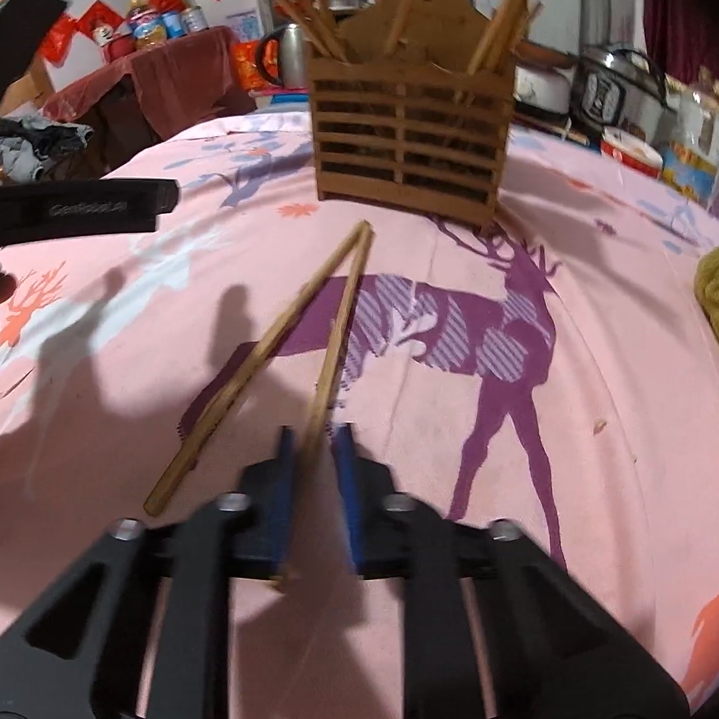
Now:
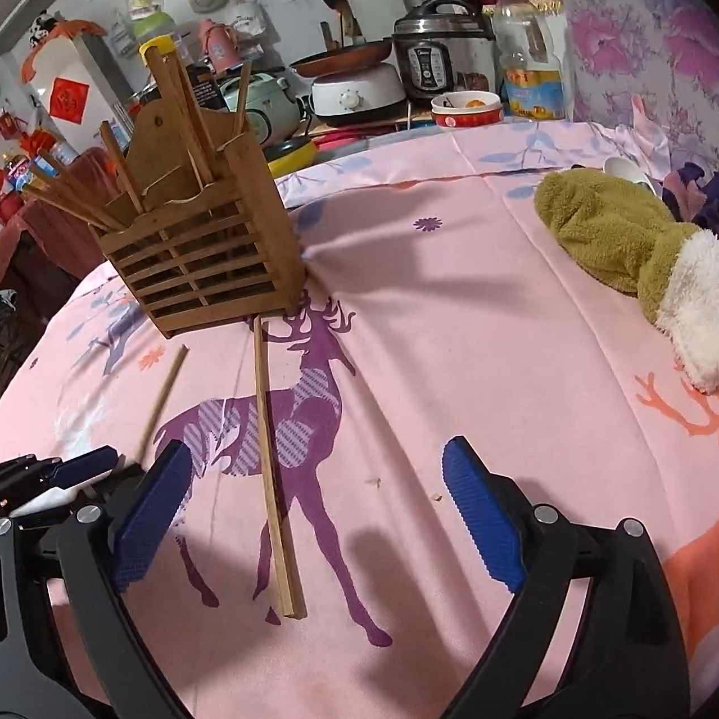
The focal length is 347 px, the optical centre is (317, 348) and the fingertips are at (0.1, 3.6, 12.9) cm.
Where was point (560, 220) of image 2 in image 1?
[718, 284]
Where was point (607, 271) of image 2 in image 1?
out of view
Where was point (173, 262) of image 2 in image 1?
[392, 121]
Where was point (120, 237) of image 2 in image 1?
[341, 68]
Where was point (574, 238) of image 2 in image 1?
out of view
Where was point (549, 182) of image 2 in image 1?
out of view
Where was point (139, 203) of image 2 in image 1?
[393, 46]
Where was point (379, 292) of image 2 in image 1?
[572, 258]
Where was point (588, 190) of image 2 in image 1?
out of view
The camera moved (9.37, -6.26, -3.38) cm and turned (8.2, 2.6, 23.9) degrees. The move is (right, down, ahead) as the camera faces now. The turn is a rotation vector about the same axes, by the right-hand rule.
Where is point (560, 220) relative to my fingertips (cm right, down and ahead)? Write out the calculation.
In image 1: (718, 284)
Lens distortion: too large to triangulate
Depth ~ 17.8 cm
Right of the camera ~ 16.2 cm
Down from the camera ~ -8.5 cm
Offset = (right, down, depth) - fingertips = (16.2, -8.5, 17.8) - (0.1, 3.6, 12.9) = (16.1, -12.1, 4.9) cm
Would closing now pinch that exact spot? no
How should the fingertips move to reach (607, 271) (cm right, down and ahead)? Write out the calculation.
In image 1: out of view, so can't triangulate
Depth ~ 16.5 cm
Right of the camera ~ 19.2 cm
Down from the camera ~ -5.1 cm
Offset = (right, down, depth) - fingertips = (19.2, -5.1, 16.5) - (0.1, 3.6, 12.9) = (19.1, -8.7, 3.6) cm
Would closing now pinch that exact spot? no
